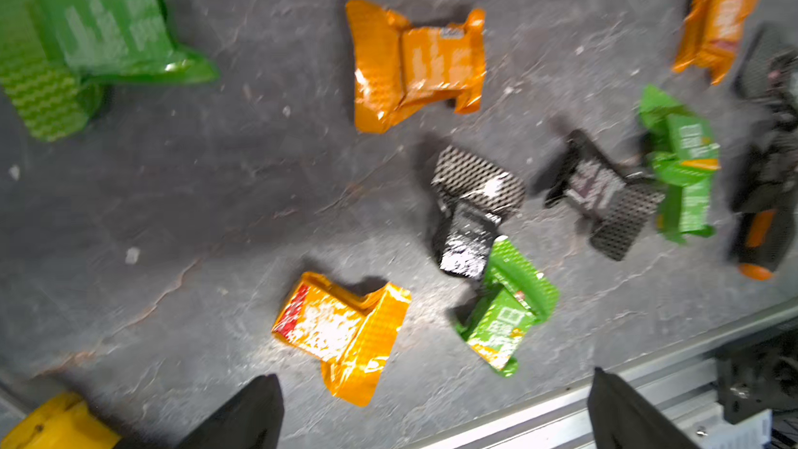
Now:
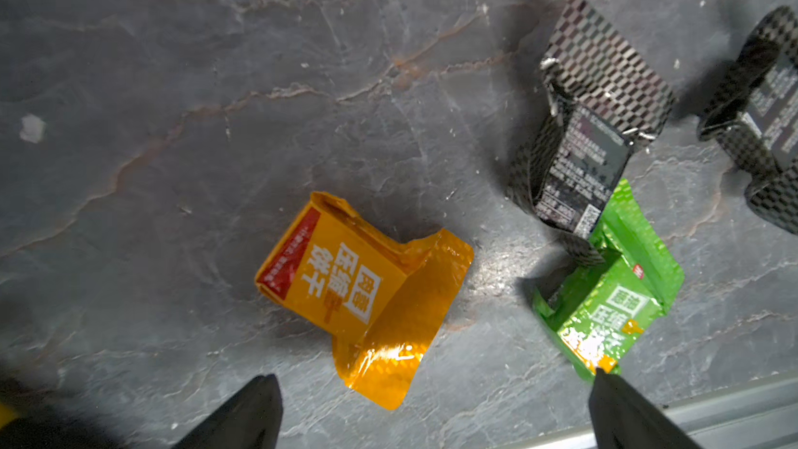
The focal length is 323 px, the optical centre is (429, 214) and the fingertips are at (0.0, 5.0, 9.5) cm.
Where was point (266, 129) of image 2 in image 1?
[271, 237]
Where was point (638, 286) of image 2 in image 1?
[516, 305]
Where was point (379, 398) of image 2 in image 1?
[355, 400]
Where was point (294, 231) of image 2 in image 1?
[294, 298]
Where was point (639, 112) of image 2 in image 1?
[503, 197]
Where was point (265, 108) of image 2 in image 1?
[270, 224]
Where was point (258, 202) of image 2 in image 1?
[268, 281]
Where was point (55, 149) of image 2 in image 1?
[145, 266]
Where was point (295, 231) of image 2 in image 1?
[294, 299]
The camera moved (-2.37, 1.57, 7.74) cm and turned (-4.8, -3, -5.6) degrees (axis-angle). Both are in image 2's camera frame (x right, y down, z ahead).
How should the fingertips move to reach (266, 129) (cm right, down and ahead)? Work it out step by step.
Match in image 1: (271, 237)
Lens distortion: small, but non-square pixels can throw off triangulation
Depth by eye ≈ 11.4 cm
Right of the camera ≈ -5.8 cm
Down from the camera ≈ -2.8 cm
Offset = (right, down, depth) - fingertips = (-5.8, -2.8, 11.4) - (0.0, 5.0, 9.5) = (-5.8, -7.8, 1.9) cm
Would the fingertips close on that exact spot? no
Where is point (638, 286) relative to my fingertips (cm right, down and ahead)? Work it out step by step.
Match in image 1: (516, 305)
Lens distortion: small
With the camera's turn undone = (516, 305) rotated by (4.8, 3, 5.6) degrees = (524, 286)
Parallax in x = 524 - 638 = -114 px
Pixels from centre = 524 - 429 = 95 px
Depth = (focal length * move right - pixels from centre * move ahead) / parallax = (323 * (-2.37) - 95 * 7.74) / (-114) = (-765.51 - 735.3) / (-114) = -1500.81 / (-114) = 13.2 cm
Right of the camera ≈ 8.6 cm
Down from the camera ≈ 2.7 cm
Offset = (right, down, depth) - fingertips = (8.6, 2.7, 13.2) - (0.0, 5.0, 9.5) = (8.6, -2.3, 3.7) cm
Would the fingertips close on that exact spot? no
